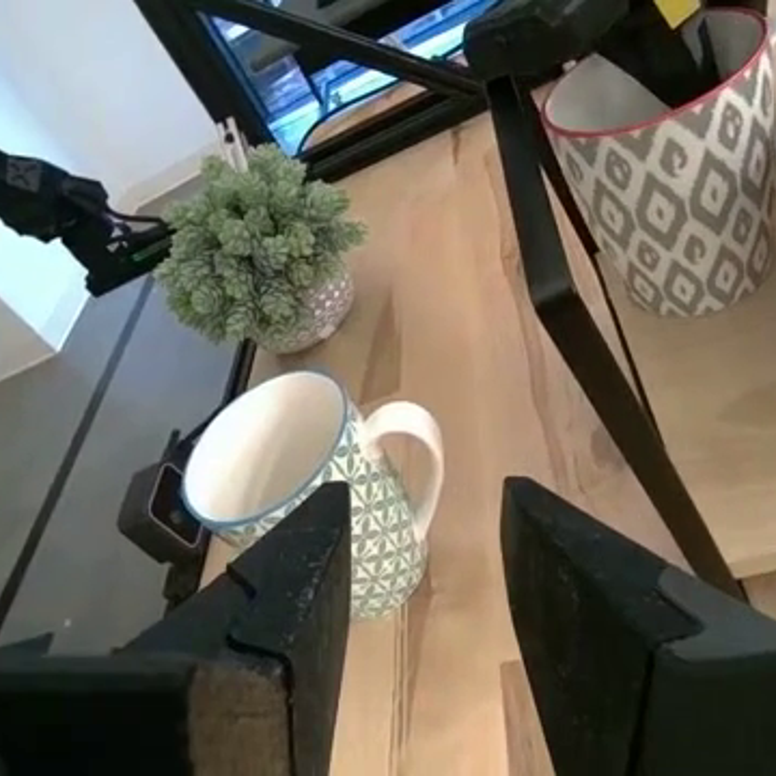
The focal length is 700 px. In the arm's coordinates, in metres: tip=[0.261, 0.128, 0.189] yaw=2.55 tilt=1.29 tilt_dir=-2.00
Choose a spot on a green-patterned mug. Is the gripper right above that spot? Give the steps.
Green-patterned mug: at (287, 442)
Where the gripper would land: below the picture
Error right in the picture ≈ -0.113 m
Error up in the picture ≈ 0.176 m
Picture right, in the arm's axes = (cos(yaw), sin(yaw)) = (cos(2.55), sin(2.55)) = (-0.830, 0.558)
Picture up, in the arm's axes = (-sin(yaw), cos(yaw)) = (-0.558, -0.830)
Move = error right × picture right + error up × picture up = -0.113 × (-0.830, 0.558) + 0.176 × (-0.558, -0.830) = (-0.004, -0.209) m
New position = tip + move = (0.261, 0.128) + (-0.004, -0.209) = (0.257, -0.081) m
Length of the move = √((-0.004)² + (-0.209)²) = 0.209 m
Lined up (within 0.02 m)? 0.209 ≥ 0.02, so no
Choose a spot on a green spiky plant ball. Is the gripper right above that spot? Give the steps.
Green spiky plant ball: at (268, 233)
Where the gripper would land: below the picture
Error right in the picture ≈ -0.122 m
Error up in the picture ≈ 0.346 m
Picture right, in the arm's axes = (cos(yaw), sin(yaw)) = (cos(2.55), sin(2.55)) = (-0.830, 0.558)
Picture up, in the arm's axes = (-sin(yaw), cos(yaw)) = (-0.558, -0.830)
Move = error right × picture right + error up × picture up = -0.122 × (-0.830, 0.558) + 0.346 × (-0.558, -0.830) = (-0.092, -0.355) m
New position = tip + move = (0.261, 0.128) + (-0.092, -0.355) = (0.169, -0.227) m
Length of the move = √((-0.092)² + (-0.355)²) = 0.367 m
Lined up (within 0.02 m)? 0.367 ≥ 0.02, so no
